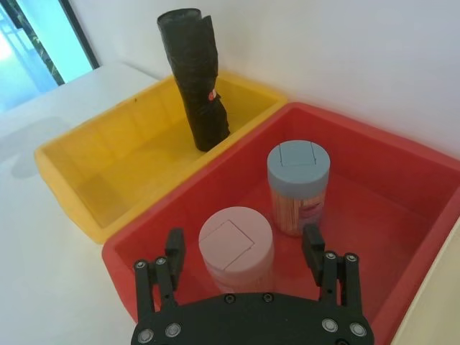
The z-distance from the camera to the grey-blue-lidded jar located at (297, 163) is 22.2 cm.
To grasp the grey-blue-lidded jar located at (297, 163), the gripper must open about 4.3 cm.
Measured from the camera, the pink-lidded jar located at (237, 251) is 17.7 cm away.
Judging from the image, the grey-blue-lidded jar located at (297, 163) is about 8.8 cm long.
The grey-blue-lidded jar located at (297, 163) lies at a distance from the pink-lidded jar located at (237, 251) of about 8.6 cm.
